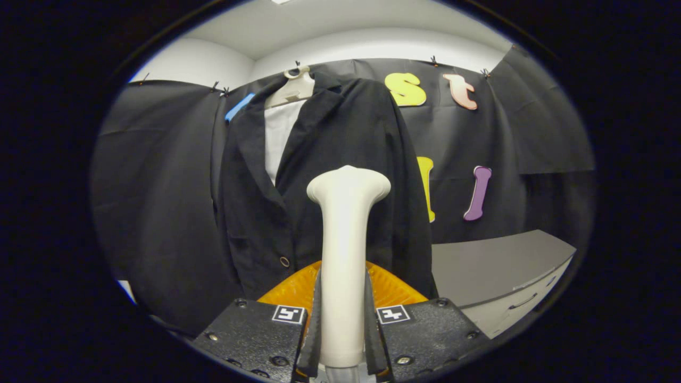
Q: Distance from the round button @ 284,261 to the steamer @ 345,256 in centimeters?
A: About 21.4 centimeters
Q: In the actual world, the jacket @ 329,142 is how far from the white shirt @ 277,139 in centimeters?
A: About 10.9 centimeters
Q: How far away does the steamer @ 345,256 sit from the point where this was shot in centimeters?
A: About 11.5 centimeters
Q: Is the gap between the camera and the round button @ 284,261 smaller than 40 centimeters? Return a boolean.
A: True
Q: So how far is the spot at 226,275 from the spot at 204,215 in centimeters?
A: About 43.8 centimeters
